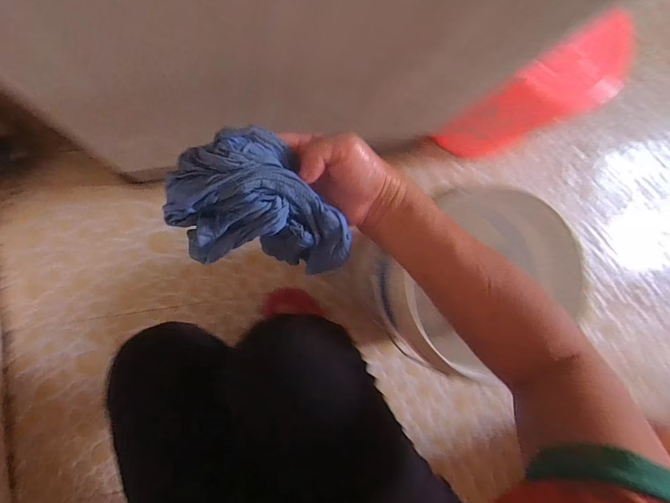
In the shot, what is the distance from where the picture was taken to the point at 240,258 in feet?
2.261

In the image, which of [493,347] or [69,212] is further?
[69,212]

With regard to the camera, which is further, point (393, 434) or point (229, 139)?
point (393, 434)

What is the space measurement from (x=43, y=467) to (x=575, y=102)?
3.518ft

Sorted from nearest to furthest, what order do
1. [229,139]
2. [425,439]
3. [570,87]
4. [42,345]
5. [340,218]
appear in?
1. [229,139]
2. [340,218]
3. [42,345]
4. [570,87]
5. [425,439]

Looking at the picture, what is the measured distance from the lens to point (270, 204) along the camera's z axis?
284 millimetres

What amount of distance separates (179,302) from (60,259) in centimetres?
21.3

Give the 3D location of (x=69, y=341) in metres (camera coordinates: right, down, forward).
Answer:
(-0.456, 0.154, 0.605)

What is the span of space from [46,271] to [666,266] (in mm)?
1313

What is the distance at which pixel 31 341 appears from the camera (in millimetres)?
587

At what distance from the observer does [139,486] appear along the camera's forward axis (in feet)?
1.427

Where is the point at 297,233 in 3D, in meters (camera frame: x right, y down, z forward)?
(-0.033, -0.015, 0.313)

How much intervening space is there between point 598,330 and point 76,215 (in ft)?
3.578

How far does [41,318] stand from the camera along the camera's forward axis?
59.3 cm

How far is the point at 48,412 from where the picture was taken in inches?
23.46

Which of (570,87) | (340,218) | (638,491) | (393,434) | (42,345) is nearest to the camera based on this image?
(638,491)

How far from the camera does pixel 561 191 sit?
0.906 m

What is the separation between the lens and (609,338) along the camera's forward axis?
3.079 ft

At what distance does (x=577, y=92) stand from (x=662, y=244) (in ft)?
1.788

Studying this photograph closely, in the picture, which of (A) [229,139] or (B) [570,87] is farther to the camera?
(B) [570,87]

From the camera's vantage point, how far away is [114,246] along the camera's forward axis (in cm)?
63.0

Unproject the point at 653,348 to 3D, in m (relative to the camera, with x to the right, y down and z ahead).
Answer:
(0.687, 0.213, 0.922)

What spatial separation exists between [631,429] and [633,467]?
0.265 feet
